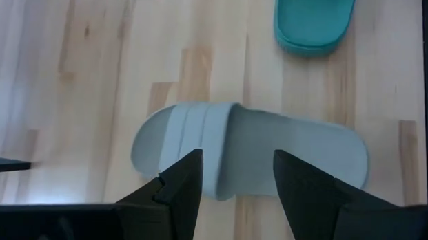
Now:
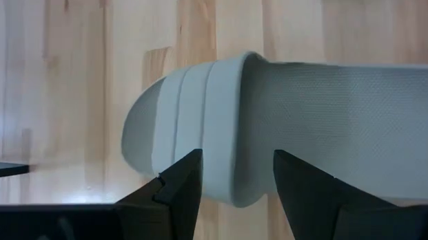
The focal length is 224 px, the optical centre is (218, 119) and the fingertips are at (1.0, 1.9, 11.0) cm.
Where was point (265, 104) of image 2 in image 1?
[240, 136]
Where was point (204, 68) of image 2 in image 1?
[204, 107]
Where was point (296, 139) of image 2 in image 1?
[257, 160]
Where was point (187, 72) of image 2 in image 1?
[192, 107]
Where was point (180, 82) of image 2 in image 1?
[186, 113]
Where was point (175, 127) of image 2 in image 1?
[180, 145]
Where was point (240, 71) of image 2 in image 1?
[228, 113]
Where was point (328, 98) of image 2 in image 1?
[279, 136]
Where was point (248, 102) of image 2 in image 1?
[231, 134]
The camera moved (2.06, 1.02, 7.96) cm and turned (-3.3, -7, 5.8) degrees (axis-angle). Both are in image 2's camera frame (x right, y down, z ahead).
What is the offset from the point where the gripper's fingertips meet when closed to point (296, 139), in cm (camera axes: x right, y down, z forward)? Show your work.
In image 1: (257, 160)
Lens distortion: small
Without the rotation = (257, 160) rotated by (3.3, 7, -5.8) degrees = (289, 142)
Disparity in x = 289 - 296 = -7 px, too small to triangulate
Depth by eye: about 16.0 cm
Right of the camera = (x - centre x) * depth / focal length = (296 - 218) * 16.0 / 224 = 5.6 cm
Down from the camera = (y - centre y) * depth / focal length = (139 - 119) * 16.0 / 224 = 1.4 cm
Offset = (right, down, depth) - fingertips = (5.6, 1.4, 16.0) - (1.0, 1.9, 11.0) = (4.6, -0.5, 5.0) cm
Between the fingers? no
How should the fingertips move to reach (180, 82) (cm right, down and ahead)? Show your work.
In image 1: (186, 113)
Lens distortion: small
Without the rotation = (186, 113) rotated by (3.3, 7, -5.8) degrees = (212, 102)
Disparity in x = 212 - 180 = 32 px
Pixels from centre = 212 - 218 = -6 px
Depth = (focal length * move right - pixels from centre * move ahead) / disparity = (224 * 2.06 - (-6) * 7.96) / 32 = (461.44 - (-47.76)) / 32 = 509.2 / 32 = 15.9 cm
Right of the camera = (x - centre x) * depth / focal length = (180 - 218) * 15.9 / 224 = -2.7 cm
Down from the camera = (y - centre y) * depth / focal length = (82 - 119) * 15.9 / 224 = -2.6 cm
Offset = (right, down, depth) - fingertips = (-2.7, -2.6, 15.9) - (1.0, 1.9, 11.0) = (-3.7, -4.5, 4.9) cm
Between the fingers? no
